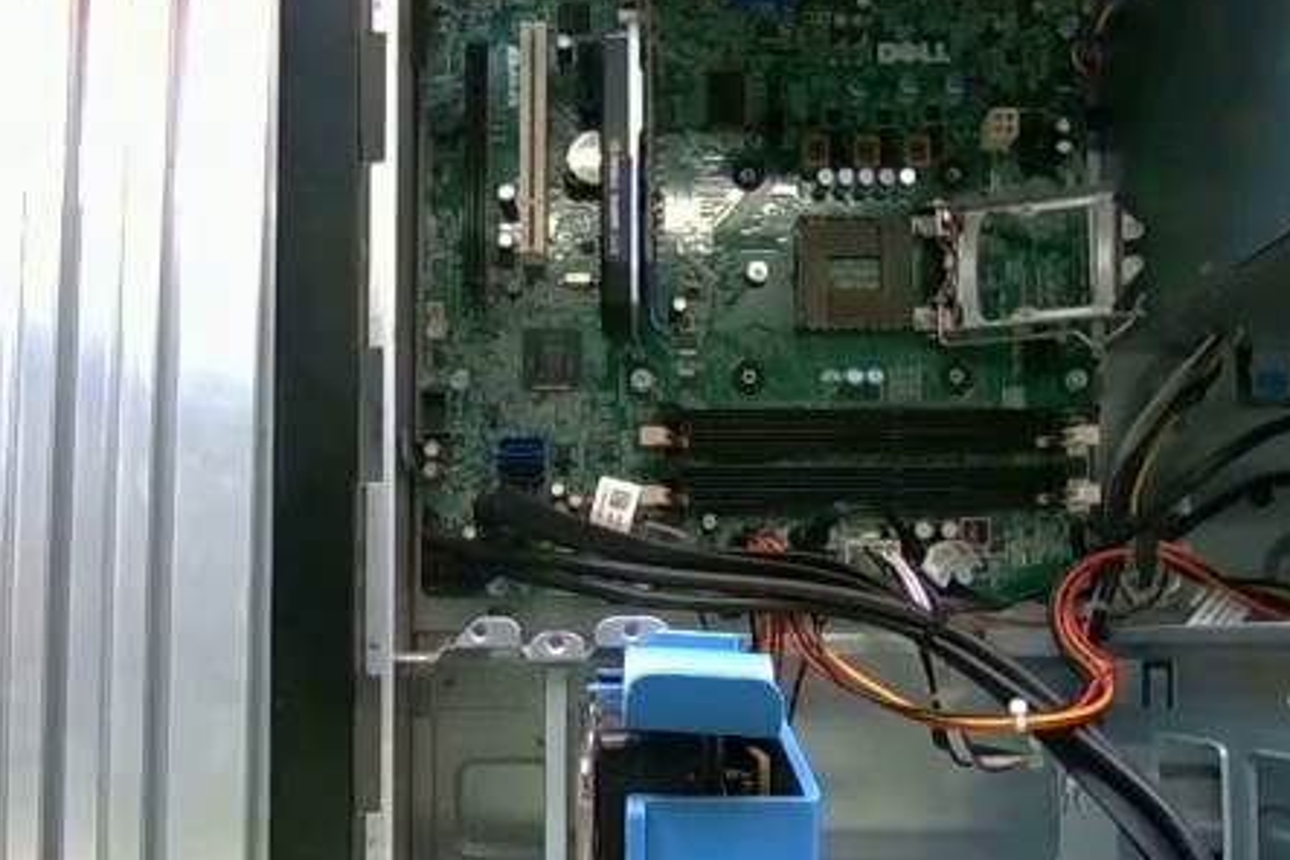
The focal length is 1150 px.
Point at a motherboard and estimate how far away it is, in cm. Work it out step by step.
Pixel: (771, 236)
Opposite edges: (422, 261), (1127, 273)
Size in pixels = sqrt((1127 - 422)^2 + (273 - 261)^2) = 705 px
True size ≈ 24.7 cm
Distance from the camera = focal length * true size / size in pixels = 1150 * 24.7 / 705 = 40.3 cm
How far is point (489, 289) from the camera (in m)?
0.420
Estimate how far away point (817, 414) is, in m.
0.411
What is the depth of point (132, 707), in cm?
43.5
